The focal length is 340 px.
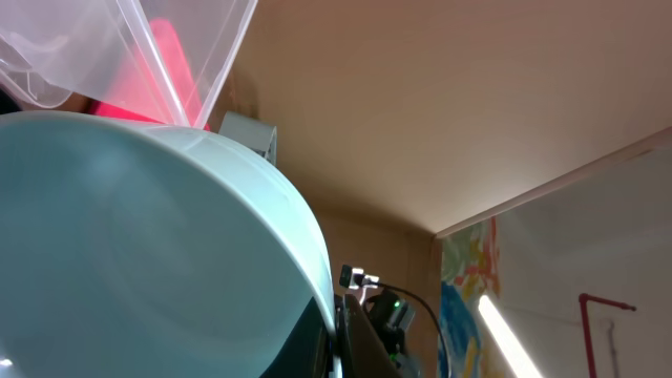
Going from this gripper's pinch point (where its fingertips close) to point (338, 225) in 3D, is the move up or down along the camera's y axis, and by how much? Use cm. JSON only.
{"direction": "down", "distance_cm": 9.7}

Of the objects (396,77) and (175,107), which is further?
(396,77)

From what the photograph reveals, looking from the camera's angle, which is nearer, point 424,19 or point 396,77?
point 424,19

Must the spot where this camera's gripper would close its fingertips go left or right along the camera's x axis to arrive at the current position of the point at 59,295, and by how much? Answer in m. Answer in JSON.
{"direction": "left", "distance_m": 0.096}

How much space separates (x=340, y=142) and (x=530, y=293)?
1843mm

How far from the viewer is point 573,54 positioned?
0.495 m

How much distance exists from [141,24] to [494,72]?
0.552 m

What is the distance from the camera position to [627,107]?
571 mm

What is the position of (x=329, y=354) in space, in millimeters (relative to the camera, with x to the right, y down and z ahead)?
(-2, 36, 75)

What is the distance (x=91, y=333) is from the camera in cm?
12.3

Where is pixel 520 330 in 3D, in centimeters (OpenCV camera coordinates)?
(109.0, 83.4, 201.4)

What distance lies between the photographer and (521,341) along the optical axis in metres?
2.022

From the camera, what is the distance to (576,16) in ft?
1.456

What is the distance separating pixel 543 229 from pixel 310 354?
7.833 ft

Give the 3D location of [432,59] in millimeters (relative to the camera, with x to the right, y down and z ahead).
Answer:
(154, -213, 552)

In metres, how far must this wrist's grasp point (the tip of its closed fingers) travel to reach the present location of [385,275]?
1.172

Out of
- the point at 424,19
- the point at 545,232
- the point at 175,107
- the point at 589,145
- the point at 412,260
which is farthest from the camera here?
the point at 545,232

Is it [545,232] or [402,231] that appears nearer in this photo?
[402,231]

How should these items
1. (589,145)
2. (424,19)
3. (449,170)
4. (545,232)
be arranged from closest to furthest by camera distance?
1. (424,19)
2. (589,145)
3. (449,170)
4. (545,232)

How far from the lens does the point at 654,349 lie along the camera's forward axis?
1.491 metres

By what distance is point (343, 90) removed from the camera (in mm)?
655

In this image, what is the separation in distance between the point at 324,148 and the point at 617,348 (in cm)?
176.8

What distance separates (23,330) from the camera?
0.363 feet

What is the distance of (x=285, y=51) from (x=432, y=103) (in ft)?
0.939

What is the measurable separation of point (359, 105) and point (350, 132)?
0.322ft

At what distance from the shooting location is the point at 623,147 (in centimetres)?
66.2

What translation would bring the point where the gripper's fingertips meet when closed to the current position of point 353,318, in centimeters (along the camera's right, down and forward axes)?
(0.5, -0.5, -1.9)
